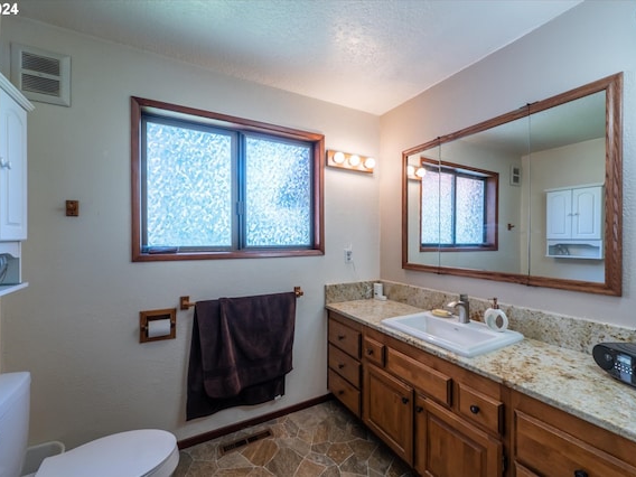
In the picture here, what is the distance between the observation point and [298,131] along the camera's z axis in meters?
2.26

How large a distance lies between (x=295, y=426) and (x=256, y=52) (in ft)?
8.32

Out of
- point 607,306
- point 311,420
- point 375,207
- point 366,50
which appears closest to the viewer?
point 607,306

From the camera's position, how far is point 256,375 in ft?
6.64

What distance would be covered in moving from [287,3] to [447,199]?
1.54 metres

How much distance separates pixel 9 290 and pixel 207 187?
114 cm

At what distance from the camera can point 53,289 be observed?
5.21ft

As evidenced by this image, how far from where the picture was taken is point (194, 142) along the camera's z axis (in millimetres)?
2043

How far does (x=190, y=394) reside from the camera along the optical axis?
73.6 inches

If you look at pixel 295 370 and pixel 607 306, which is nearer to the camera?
pixel 607 306

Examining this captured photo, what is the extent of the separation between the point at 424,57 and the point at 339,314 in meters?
1.84

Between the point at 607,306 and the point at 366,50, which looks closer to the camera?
the point at 607,306

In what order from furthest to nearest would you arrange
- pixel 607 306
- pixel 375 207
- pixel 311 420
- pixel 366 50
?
pixel 375 207, pixel 311 420, pixel 366 50, pixel 607 306

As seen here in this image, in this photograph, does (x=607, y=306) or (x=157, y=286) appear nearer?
(x=607, y=306)

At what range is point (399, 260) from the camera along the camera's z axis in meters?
2.41

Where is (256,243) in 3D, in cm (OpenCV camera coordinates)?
(-47, 4, 224)

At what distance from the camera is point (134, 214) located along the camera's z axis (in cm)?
174

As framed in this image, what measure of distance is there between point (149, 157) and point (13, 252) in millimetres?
865

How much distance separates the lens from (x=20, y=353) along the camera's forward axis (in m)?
1.53

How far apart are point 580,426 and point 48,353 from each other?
7.87 ft

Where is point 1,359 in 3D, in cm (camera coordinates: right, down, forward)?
(-161, 62, 151)

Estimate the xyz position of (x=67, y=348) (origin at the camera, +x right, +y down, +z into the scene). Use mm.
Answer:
(-1374, 608, 1617)

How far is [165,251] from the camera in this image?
1.86 meters
